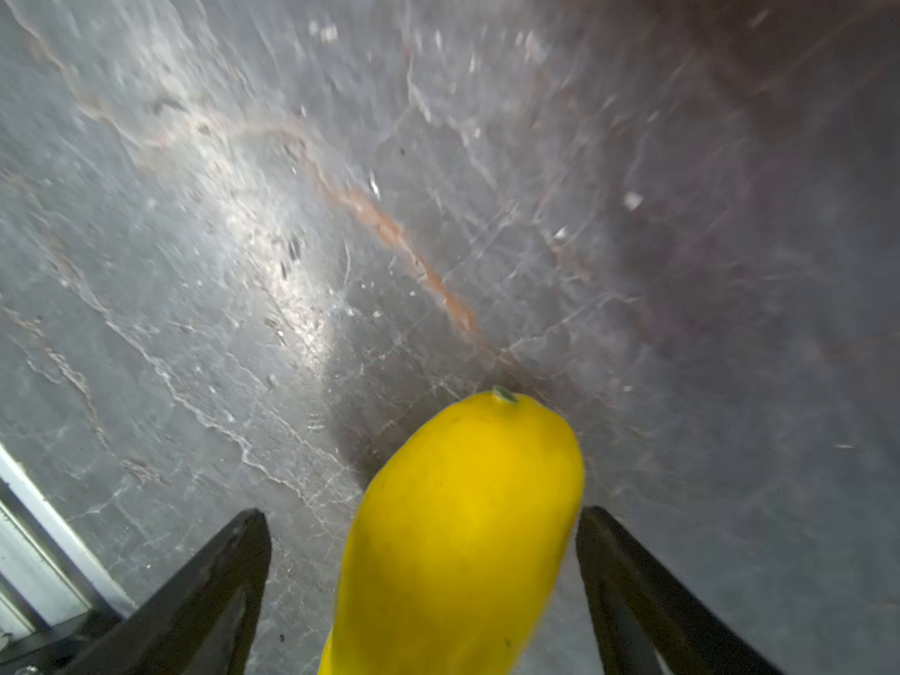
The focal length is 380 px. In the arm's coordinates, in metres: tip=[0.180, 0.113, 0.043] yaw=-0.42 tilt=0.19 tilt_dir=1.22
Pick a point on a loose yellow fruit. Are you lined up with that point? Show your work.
Loose yellow fruit: at (463, 525)
Where the gripper would land: (418, 536)
Offset right in the picture ≈ 0.011 m
Offset up in the picture ≈ 0.010 m
Picture right, in the arm's axes = (cos(yaw), sin(yaw)) = (cos(-0.42), sin(-0.42)) = (0.913, -0.408)
Picture up, in the arm's axes = (-sin(yaw), cos(yaw)) = (0.408, 0.913)
Move = offset right × picture right + offset up × picture up = 0.011 × (0.913, -0.408) + 0.010 × (0.408, 0.913) = (0.014, 0.005) m
New position = tip + move = (0.180, 0.113) + (0.014, 0.005) = (0.194, 0.118) m
Length of the move = √(0.014² + 0.005²) = 0.015 m
Lined up (within 0.02 m)? 0.015 < 0.02, so yes
